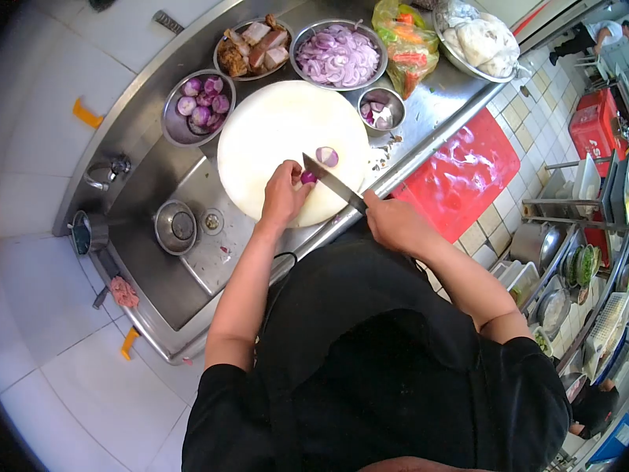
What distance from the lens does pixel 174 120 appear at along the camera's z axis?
56.0 centimetres

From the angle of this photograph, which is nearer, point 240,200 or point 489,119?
point 240,200

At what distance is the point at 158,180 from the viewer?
2.725 ft

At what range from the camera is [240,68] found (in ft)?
1.613

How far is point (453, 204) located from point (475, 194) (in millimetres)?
126

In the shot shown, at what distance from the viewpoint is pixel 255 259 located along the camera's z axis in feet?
1.418

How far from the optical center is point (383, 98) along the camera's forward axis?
0.569 meters

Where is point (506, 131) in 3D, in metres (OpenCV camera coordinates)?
(1.489, -0.798, 1.311)

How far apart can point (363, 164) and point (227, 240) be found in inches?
27.79

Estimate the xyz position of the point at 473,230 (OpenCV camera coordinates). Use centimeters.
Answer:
(108.2, -2.8, 140.1)

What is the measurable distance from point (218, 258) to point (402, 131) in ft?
2.883

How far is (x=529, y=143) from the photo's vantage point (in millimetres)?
1326

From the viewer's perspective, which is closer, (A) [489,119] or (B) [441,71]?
(B) [441,71]

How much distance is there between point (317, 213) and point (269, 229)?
12.8 centimetres

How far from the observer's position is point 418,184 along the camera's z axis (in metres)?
0.860

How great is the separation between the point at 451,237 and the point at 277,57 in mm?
884

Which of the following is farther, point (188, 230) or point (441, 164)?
point (188, 230)

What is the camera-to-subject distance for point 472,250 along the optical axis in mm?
1433

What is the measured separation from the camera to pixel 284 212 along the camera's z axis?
468 millimetres

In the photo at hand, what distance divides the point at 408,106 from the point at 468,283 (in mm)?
521

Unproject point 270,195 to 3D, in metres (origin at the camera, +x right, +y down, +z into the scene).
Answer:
(-0.088, -0.078, 0.470)
